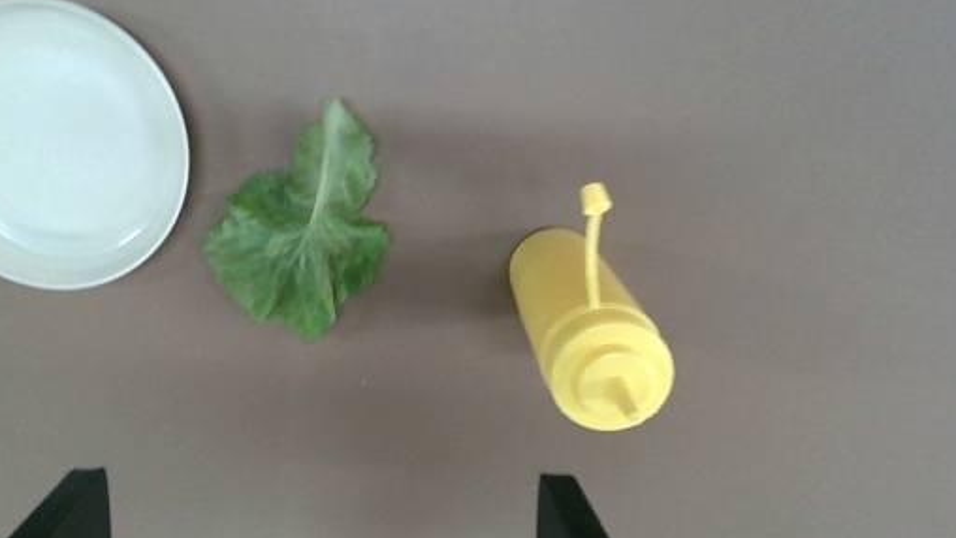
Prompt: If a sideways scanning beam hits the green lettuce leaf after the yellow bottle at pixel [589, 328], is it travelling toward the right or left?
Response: left

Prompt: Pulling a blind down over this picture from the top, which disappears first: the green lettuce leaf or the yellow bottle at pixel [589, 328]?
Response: the green lettuce leaf

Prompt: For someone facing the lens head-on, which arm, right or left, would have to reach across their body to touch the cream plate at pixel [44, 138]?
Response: left

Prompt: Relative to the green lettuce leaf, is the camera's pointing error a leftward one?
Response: no

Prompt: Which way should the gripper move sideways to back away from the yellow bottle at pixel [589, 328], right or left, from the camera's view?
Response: left

